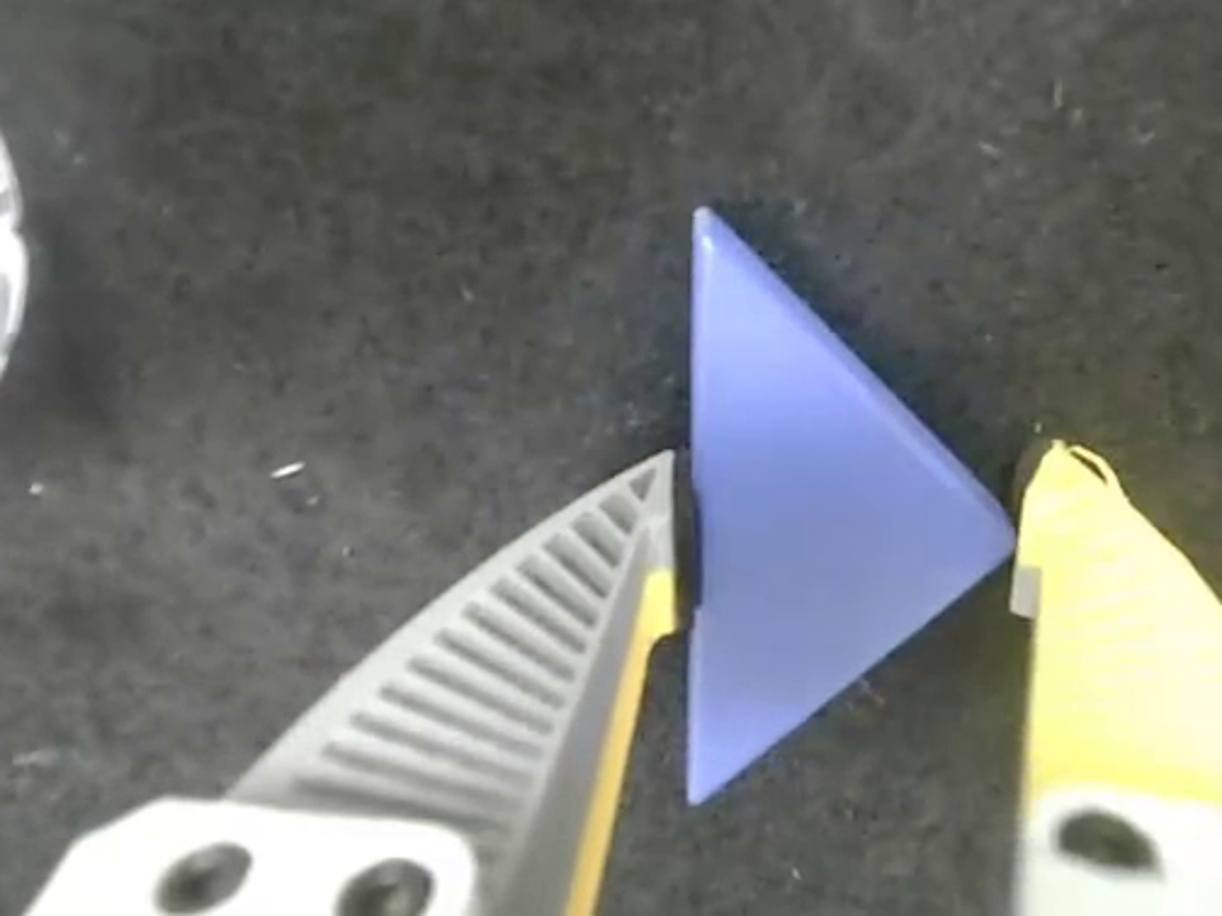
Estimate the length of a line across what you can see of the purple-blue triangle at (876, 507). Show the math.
Real span ≈ 3.1 cm
Edge pixels: (693, 505), (1001, 509)
Span in the image = √((1001 - 693)² + (509 - 505)²) = 308 px
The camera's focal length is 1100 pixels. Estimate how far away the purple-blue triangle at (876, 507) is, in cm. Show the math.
Distance = focal length · real span / span in the image = 1100 · 3.1 / 308 = 11.1 cm
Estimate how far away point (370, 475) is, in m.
0.116
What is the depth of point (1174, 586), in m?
0.101
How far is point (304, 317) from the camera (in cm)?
11.0
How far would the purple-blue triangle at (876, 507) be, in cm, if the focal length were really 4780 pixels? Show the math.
Distance = focal length · real span / span in the image = 4780 · 3.1 / 308 = 48.1 cm
